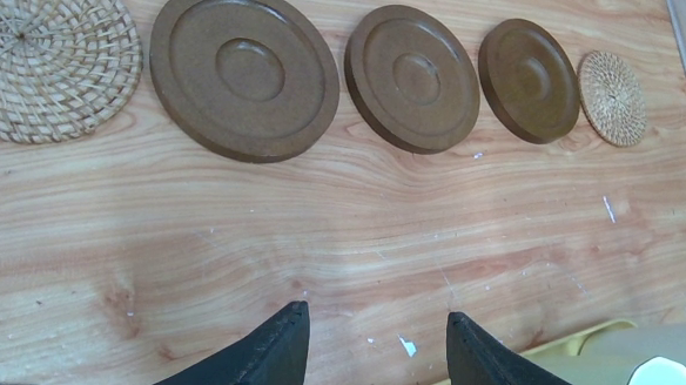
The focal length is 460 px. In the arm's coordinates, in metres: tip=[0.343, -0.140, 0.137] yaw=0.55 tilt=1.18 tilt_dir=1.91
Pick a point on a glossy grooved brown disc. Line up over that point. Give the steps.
Glossy grooved brown disc: at (244, 71)
Spot straight below the gripper: (275, 340)
Offset right in the picture ≈ -0.035 m
Offset up in the picture ≈ 0.153 m
Picture right, in the arm's axes = (cos(yaw), sin(yaw)) = (cos(0.55), sin(0.55)) = (0.853, 0.523)
Picture up, in the arm's axes = (-sin(yaw), cos(yaw)) = (-0.523, 0.853)
Move = offset right * picture right + offset up * picture up = -0.035 * (0.853, 0.523) + 0.153 * (-0.523, 0.853) = (-0.110, 0.112) m
Goal = tip + move = (0.343, -0.140) + (-0.110, 0.112) = (0.233, -0.028) m
Distance to move = sqrt((-0.110)^2 + 0.112^2) = 0.157 m
Lined up already (within 0.02 m)? 0.157 >= 0.02, so no
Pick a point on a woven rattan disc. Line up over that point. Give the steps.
Woven rattan disc: at (612, 98)
Spot straight below the gripper: (275, 340)
Offset right in the picture ≈ 0.309 m
Offset up in the picture ≈ 0.253 m
Picture right, in the arm's axes = (cos(yaw), sin(yaw)) = (cos(0.55), sin(0.55)) = (0.853, 0.523)
Picture up, in the arm's axes = (-sin(yaw), cos(yaw)) = (-0.523, 0.853)
Move = offset right * picture right + offset up * picture up = 0.309 * (0.853, 0.523) + 0.253 * (-0.523, 0.853) = (0.131, 0.377) m
Goal = tip + move = (0.343, -0.140) + (0.131, 0.377) = (0.474, 0.237) m
Distance to move = sqrt(0.131^2 + 0.377^2) = 0.399 m
Lined up already (within 0.02 m)? 0.399 >= 0.02, so no
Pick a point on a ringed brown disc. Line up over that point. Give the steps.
Ringed brown disc: at (529, 80)
Spot straight below the gripper: (275, 340)
Offset right in the picture ≈ 0.195 m
Offset up in the picture ≈ 0.231 m
Picture right, in the arm's axes = (cos(yaw), sin(yaw)) = (cos(0.55), sin(0.55)) = (0.853, 0.523)
Picture up, in the arm's axes = (-sin(yaw), cos(yaw)) = (-0.523, 0.853)
Move = offset right * picture right + offset up * picture up = 0.195 * (0.853, 0.523) + 0.231 * (-0.523, 0.853) = (0.046, 0.299) m
Goal = tip + move = (0.343, -0.140) + (0.046, 0.299) = (0.389, 0.159) m
Distance to move = sqrt(0.046^2 + 0.299^2) = 0.303 m
Lined up already (within 0.02 m)? 0.303 >= 0.02, so no
